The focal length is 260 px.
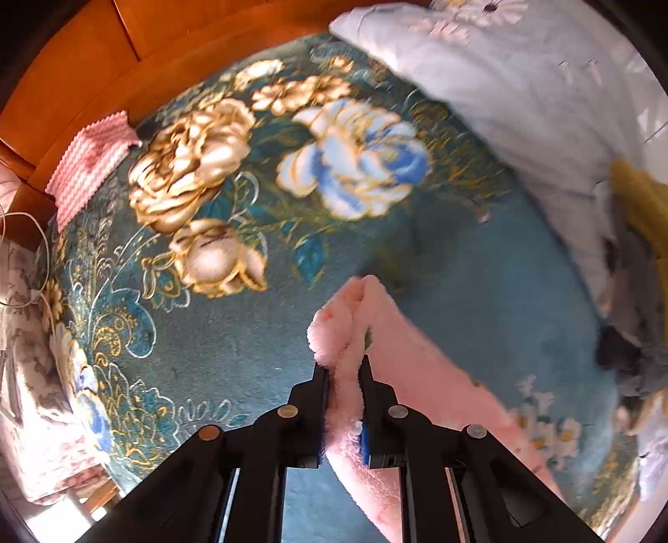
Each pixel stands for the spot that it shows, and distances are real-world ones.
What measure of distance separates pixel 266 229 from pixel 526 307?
0.329 m

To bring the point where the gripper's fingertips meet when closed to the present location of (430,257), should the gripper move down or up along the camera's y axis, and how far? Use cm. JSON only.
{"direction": "up", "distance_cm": 7.0}

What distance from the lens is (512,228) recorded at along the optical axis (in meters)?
0.288

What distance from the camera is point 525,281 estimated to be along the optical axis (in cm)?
26.9

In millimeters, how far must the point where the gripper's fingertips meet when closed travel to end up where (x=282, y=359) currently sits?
128

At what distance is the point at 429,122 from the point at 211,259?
0.366 m

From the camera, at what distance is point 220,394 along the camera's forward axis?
0.751ft

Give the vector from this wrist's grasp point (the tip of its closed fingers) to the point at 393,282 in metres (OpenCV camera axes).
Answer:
(0.060, -0.041, 0.134)

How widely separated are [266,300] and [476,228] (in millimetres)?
267

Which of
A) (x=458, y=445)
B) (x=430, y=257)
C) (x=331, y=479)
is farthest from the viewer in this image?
(x=430, y=257)

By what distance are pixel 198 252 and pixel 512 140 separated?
0.479 metres

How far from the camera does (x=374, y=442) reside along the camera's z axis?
0.217 ft

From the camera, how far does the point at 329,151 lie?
294 mm

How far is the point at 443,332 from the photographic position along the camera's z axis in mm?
255

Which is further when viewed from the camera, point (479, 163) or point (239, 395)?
point (479, 163)

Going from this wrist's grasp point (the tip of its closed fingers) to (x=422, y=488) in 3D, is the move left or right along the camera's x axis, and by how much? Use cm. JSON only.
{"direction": "right", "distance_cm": 2.0}

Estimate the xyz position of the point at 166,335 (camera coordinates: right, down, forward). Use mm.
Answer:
(-189, 52, 235)

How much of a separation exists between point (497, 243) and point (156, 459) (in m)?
0.511

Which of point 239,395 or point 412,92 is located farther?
point 412,92

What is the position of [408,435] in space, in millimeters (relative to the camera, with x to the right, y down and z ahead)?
(21, 42, 64)

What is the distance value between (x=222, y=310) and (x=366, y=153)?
25.6cm

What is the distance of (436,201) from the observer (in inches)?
11.35

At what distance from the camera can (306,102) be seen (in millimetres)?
307

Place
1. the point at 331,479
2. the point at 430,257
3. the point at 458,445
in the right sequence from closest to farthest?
1. the point at 458,445
2. the point at 331,479
3. the point at 430,257

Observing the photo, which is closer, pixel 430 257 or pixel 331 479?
pixel 331 479

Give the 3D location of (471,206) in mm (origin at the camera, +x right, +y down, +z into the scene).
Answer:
(177, -108, 290)

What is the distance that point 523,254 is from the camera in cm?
28.0
